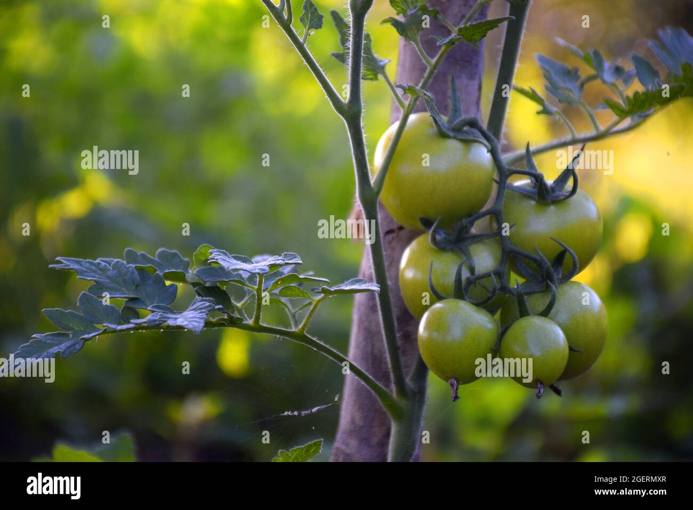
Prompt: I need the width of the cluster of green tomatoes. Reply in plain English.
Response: A gripper closing on the cluster of green tomatoes needs an opening of about 10.4 centimeters.

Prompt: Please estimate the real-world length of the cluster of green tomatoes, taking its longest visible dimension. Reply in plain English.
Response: The longest measurement of the cluster of green tomatoes is around 15.0 centimeters.

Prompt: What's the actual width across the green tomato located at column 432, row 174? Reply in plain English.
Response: From the image, the width of the green tomato located at column 432, row 174 is estimated at 6.0 centimeters.

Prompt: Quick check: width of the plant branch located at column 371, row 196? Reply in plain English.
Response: For the plant branch located at column 371, row 196, the width is 0.9 centimeters.

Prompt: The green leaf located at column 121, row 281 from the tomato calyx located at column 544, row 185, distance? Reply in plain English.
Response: As the crow flies, the green leaf located at column 121, row 281 to the tomato calyx located at column 544, row 185 is 21.1 centimeters.

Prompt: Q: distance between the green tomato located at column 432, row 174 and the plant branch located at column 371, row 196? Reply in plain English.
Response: The distance separating the green tomato located at column 432, row 174 and the plant branch located at column 371, row 196 is roughly 3.4 centimeters.

